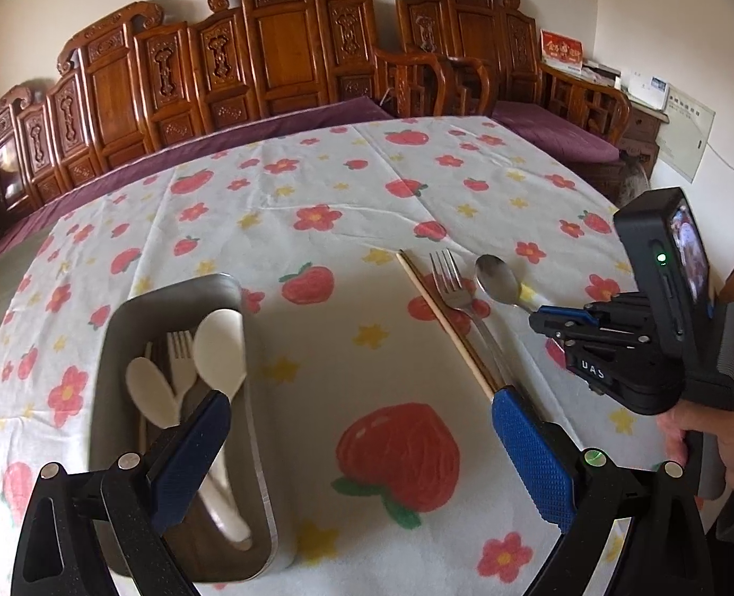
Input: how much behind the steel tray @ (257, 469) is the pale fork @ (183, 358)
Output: I'd say 0.093 meters.
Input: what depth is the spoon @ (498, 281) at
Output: It's about 0.282 meters away.
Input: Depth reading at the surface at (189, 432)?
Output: Depth: 0.080 meters.
